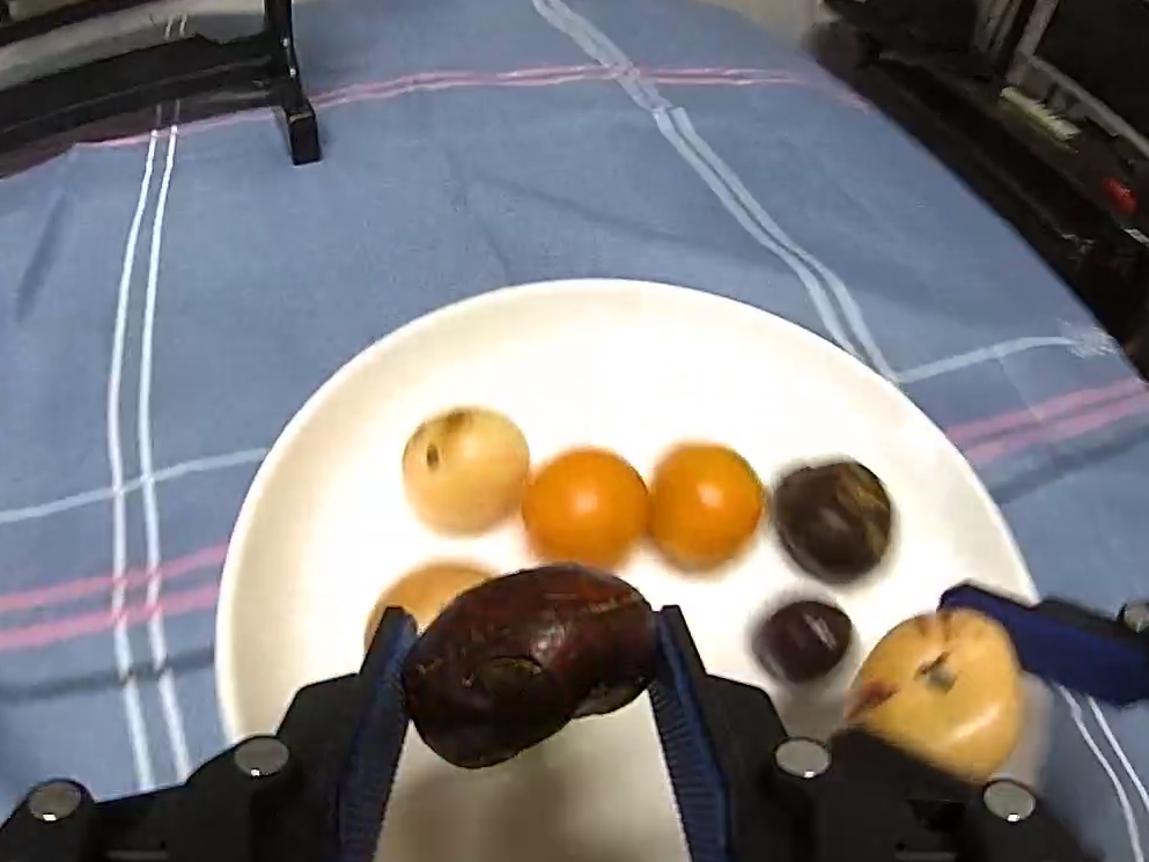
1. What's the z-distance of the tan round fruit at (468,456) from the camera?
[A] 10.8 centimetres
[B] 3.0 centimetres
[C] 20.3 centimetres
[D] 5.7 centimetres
C
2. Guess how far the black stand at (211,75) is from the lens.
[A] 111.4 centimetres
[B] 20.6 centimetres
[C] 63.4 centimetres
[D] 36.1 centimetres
D
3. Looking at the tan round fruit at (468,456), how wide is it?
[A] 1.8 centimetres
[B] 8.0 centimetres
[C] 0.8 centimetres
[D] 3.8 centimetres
D
